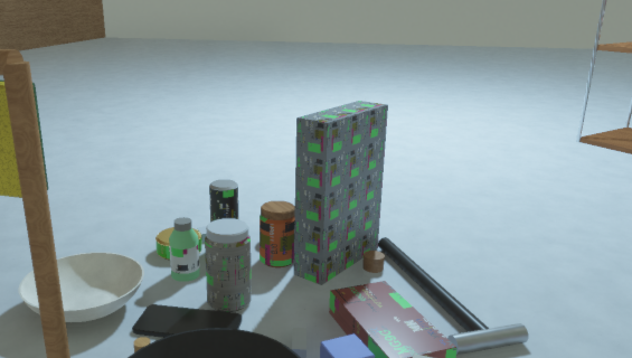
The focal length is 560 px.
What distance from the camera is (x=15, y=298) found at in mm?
864

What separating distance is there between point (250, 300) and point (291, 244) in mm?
153

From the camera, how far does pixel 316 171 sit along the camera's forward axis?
0.893m

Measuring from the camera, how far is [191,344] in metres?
0.722

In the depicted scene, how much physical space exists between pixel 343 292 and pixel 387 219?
1.331 ft

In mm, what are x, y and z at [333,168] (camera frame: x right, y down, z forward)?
(28, -17, 899)

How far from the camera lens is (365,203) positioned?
101.0cm

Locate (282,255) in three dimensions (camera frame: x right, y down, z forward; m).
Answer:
(-0.059, 0.135, 0.987)

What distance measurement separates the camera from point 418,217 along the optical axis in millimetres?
1247

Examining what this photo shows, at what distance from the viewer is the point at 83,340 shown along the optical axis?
768mm

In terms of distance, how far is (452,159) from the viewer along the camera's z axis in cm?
168.1

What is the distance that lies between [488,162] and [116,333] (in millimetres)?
1197

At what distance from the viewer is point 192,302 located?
877mm

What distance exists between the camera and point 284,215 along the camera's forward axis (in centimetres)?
96.7

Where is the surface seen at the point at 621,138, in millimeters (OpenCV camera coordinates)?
(976, -130, 1903)
